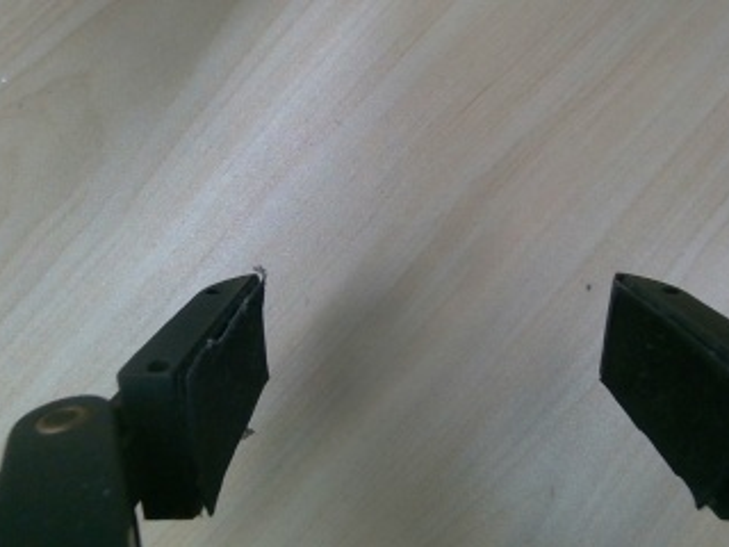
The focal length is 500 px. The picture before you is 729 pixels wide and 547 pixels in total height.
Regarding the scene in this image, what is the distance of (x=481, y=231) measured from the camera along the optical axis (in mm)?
148

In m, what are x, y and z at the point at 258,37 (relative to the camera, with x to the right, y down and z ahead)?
(-0.031, -0.070, 0.148)

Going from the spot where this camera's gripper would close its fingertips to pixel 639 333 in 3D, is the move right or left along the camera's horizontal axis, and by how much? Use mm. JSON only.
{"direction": "right", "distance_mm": 34}

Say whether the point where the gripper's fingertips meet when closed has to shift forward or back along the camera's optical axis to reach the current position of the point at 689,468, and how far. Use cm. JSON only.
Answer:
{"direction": "back", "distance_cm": 3.9}

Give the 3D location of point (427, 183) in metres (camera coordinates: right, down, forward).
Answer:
(0.019, -0.027, 0.148)

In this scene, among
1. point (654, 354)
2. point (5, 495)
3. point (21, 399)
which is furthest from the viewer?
point (21, 399)

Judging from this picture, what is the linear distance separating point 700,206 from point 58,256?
19.4cm

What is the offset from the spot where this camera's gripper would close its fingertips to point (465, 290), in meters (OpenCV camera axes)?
(0.016, -0.002, 0.034)

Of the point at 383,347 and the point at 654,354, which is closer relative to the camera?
the point at 654,354

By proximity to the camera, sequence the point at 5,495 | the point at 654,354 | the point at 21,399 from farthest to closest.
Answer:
the point at 21,399
the point at 654,354
the point at 5,495

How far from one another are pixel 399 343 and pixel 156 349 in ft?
0.28

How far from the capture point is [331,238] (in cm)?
14.7

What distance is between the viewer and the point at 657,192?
0.15m

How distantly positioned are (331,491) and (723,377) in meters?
0.11

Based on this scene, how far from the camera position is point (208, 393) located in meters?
0.07

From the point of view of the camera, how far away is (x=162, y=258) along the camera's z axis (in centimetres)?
14.6

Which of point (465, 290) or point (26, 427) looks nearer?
point (26, 427)

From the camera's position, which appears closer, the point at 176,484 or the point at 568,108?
the point at 176,484

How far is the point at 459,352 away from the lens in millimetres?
146

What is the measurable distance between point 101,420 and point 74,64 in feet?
0.41

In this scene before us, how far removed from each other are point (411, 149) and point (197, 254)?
70 millimetres

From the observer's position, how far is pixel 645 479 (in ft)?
0.48

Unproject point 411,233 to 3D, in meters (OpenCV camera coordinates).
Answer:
(0.014, -0.012, 0.147)

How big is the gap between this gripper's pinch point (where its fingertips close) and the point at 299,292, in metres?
0.05

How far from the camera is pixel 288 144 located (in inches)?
5.81

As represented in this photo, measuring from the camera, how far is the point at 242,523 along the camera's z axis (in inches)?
5.69
